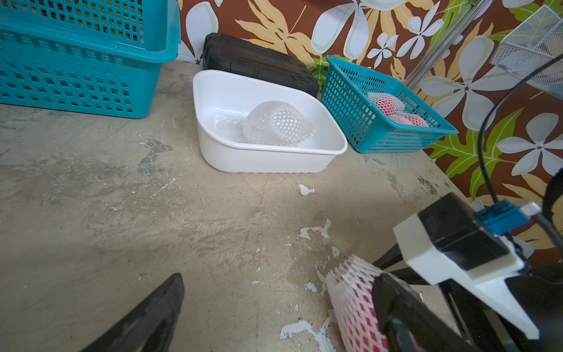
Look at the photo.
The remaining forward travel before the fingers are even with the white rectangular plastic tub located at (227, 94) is 29.9 centimetres.
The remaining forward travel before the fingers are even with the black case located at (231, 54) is 36.1 centimetres.
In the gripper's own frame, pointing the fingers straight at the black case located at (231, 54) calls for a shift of 9.0 centimetres to the left and 10.8 centimetres up.
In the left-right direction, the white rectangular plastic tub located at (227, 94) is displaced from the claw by 9.0 centimetres to the left.
